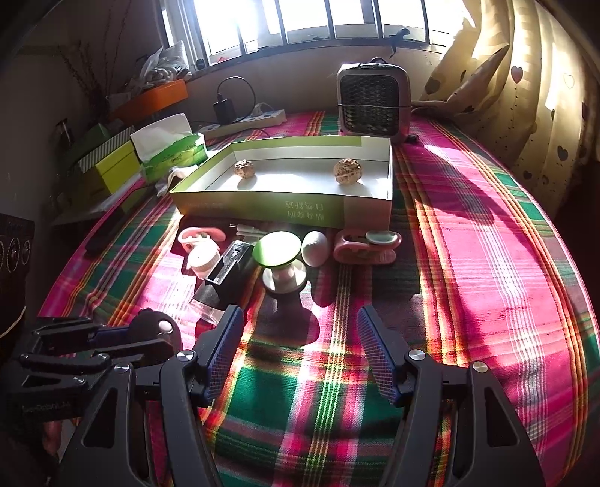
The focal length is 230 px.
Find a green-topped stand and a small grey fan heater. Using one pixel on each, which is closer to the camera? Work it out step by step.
Green-topped stand: pixel (276, 251), depth ≈ 15.0 cm
Small grey fan heater: pixel (374, 92), depth ≈ 26.5 cm
Comparison: 15.0 < 26.5
Answer: green-topped stand
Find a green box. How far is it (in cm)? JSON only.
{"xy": [259, 198], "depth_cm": 20.0}
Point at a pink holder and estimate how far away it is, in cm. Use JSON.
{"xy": [353, 249], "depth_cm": 15.9}
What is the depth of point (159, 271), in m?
0.202
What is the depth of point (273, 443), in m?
0.091
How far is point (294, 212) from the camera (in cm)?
19.9
